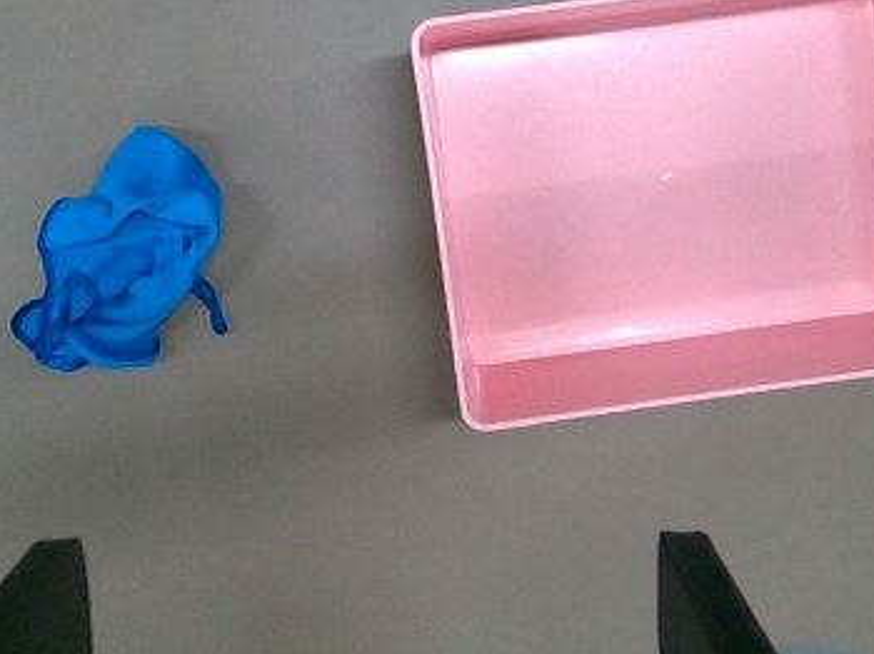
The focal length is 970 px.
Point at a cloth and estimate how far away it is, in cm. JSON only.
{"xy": [121, 253], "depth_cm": 61.3}
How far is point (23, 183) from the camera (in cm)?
64.6
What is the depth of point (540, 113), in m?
0.64
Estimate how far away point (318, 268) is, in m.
0.66
